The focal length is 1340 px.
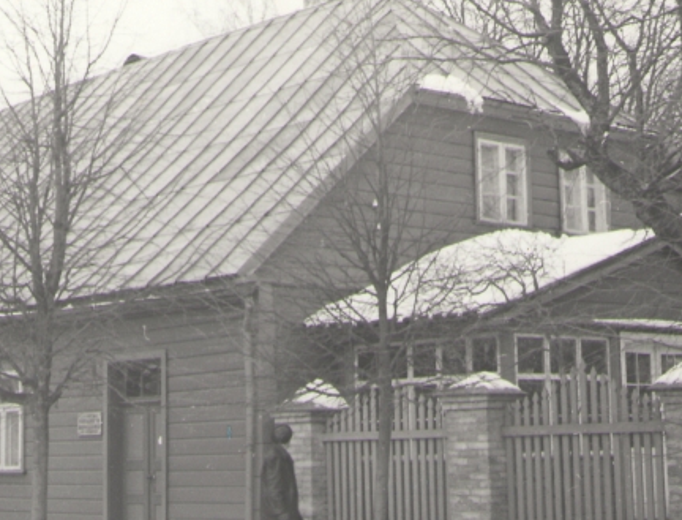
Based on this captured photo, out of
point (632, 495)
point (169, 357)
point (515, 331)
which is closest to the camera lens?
point (632, 495)

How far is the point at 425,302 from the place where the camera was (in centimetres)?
1365

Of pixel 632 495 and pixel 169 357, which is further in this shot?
pixel 169 357

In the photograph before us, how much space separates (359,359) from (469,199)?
134 inches

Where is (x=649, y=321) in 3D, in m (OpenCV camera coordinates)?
(3.91, 0.78, 17.23)

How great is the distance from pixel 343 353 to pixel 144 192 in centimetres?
464

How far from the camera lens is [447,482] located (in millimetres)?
13525

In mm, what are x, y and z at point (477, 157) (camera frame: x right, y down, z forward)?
(1923, -1447, 19116)

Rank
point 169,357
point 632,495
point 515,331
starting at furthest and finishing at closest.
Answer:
point 169,357
point 515,331
point 632,495

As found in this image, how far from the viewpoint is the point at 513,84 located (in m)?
21.5

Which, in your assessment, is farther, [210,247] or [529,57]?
[210,247]

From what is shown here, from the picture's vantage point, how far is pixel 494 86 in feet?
67.3

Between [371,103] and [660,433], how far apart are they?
4233 millimetres

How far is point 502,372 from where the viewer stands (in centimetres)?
1602

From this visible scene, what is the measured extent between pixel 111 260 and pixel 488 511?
18.2 feet

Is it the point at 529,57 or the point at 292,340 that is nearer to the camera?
the point at 529,57

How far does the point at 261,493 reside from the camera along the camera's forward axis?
1344 cm

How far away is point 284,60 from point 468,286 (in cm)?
769

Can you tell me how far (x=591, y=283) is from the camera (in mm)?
16380

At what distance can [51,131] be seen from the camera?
15134 mm

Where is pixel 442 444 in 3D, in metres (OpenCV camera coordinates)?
(1.04, 1.89, 13.77)

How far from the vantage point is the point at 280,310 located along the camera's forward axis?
16.1 metres

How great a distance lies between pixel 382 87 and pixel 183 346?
189 inches
